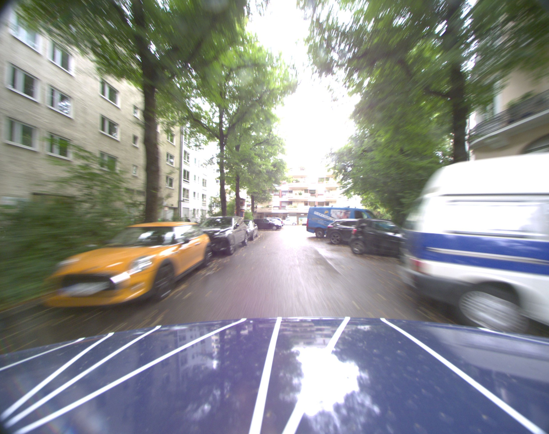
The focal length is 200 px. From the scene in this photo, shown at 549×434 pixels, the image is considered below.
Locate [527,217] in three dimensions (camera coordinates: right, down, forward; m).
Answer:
(3.09, 0.00, 2.37)

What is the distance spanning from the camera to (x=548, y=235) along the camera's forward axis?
7.32 feet

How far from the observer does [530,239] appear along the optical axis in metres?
2.29

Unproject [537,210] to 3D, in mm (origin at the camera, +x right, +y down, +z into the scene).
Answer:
(3159, -82, 2333)

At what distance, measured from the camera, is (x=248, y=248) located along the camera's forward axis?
36.2 feet

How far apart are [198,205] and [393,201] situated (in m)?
27.7

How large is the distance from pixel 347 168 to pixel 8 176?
2231 centimetres

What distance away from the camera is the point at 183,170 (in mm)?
27823

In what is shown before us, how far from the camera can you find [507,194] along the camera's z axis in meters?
2.49

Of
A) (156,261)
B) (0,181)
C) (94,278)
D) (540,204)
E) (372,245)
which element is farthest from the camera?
(0,181)

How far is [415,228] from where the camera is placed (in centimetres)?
327

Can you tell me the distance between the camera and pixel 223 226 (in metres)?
11.0

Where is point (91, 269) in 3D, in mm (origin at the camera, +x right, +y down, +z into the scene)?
(-3058, 873, 3458)

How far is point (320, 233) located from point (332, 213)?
166 cm

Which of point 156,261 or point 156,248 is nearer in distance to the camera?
point 156,261

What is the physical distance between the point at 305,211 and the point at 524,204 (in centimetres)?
4447

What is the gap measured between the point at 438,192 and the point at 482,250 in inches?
44.0

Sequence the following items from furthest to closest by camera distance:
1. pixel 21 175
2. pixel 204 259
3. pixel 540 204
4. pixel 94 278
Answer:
pixel 21 175 > pixel 204 259 > pixel 94 278 > pixel 540 204

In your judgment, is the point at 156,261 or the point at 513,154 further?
the point at 513,154

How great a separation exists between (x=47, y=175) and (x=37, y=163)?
740 mm

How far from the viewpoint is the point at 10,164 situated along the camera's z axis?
34.8ft

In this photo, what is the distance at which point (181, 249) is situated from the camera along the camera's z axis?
459 cm

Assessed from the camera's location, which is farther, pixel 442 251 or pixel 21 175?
pixel 21 175
